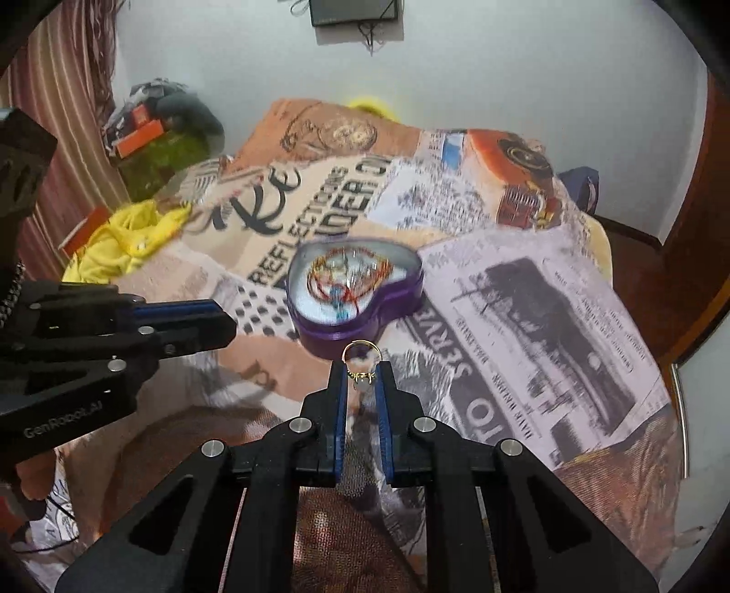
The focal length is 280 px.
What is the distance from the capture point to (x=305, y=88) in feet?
3.674

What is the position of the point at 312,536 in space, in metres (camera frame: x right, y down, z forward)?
(-0.021, 0.113, 0.100)

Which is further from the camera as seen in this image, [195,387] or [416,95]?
[416,95]

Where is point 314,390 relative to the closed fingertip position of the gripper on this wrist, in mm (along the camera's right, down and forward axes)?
(-27, 18, 38)

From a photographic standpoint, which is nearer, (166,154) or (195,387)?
(195,387)

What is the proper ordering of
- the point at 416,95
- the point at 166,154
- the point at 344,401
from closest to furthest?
the point at 344,401 → the point at 416,95 → the point at 166,154

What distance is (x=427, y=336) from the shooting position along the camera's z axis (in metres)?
0.183

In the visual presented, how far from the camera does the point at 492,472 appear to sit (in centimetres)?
6.1

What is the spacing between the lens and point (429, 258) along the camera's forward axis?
0.803ft

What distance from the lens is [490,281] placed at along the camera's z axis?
21.5 centimetres

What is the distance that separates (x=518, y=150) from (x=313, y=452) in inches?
28.73

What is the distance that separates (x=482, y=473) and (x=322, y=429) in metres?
0.050

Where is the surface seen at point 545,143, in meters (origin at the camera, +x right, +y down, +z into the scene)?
(0.958, -0.798, 1.014)

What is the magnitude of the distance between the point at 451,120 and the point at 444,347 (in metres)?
1.359

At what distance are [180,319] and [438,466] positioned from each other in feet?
0.374

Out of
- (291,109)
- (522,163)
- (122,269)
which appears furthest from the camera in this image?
(291,109)

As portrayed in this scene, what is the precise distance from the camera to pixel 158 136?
3.382 feet

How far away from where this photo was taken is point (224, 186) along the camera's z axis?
51.0cm

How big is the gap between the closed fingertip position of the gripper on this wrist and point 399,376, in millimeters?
44

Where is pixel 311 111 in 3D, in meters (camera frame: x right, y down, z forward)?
(-0.105, -0.452, 0.557)

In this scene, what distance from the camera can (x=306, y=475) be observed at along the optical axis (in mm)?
64

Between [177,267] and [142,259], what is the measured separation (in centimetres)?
37.5

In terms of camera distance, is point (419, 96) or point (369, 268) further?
point (419, 96)

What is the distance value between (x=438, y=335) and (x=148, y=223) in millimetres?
705

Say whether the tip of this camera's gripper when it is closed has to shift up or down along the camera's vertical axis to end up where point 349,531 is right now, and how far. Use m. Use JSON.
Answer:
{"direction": "down", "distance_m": 0.075}

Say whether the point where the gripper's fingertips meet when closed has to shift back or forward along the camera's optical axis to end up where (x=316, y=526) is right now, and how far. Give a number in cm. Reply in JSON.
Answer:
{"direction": "back", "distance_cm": 2.5}

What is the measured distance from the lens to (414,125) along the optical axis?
3.856ft
